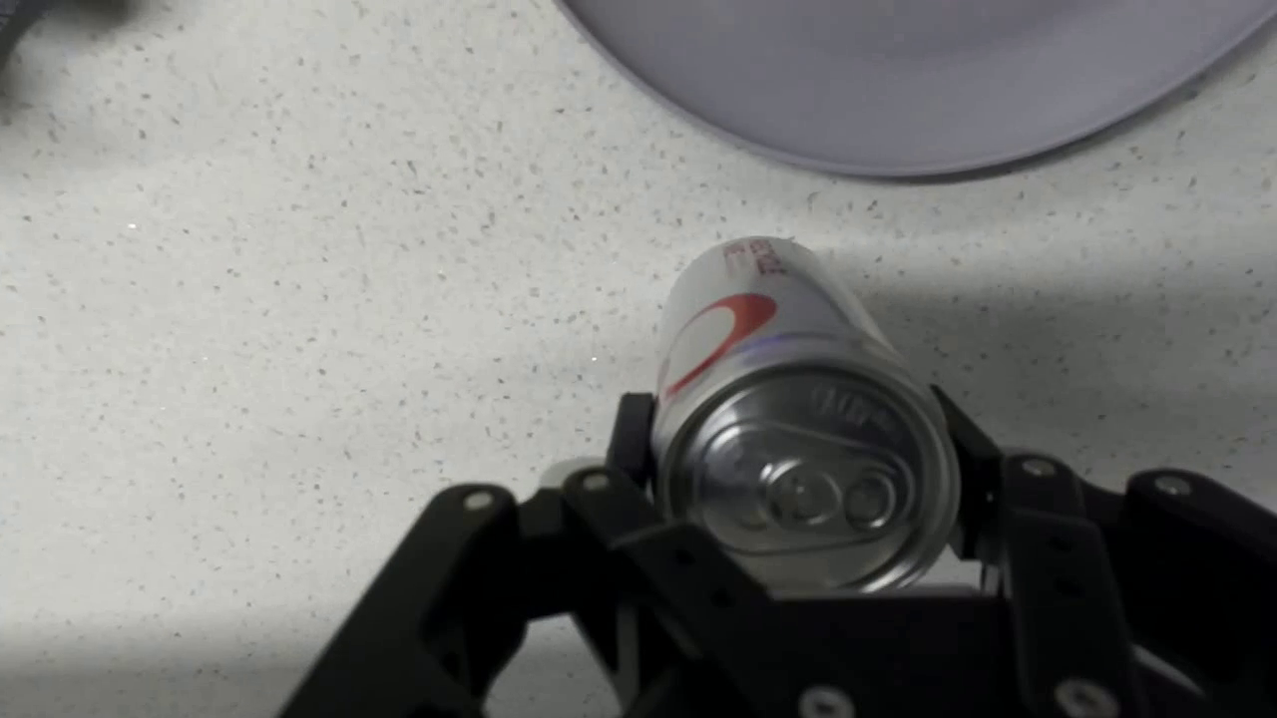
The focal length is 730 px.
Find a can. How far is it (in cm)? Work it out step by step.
Pixel: (800, 437)
Endpoints: (656, 413), (941, 413)
Size in pixels = 941 - 656 = 285 px
Real size ≈ 5.4 cm
Distance = focal length · real size / size in pixels = 730 · 5.4 / 285 = 13.8 cm
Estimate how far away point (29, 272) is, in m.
0.287
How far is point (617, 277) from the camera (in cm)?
26.7
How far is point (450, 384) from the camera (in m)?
0.290
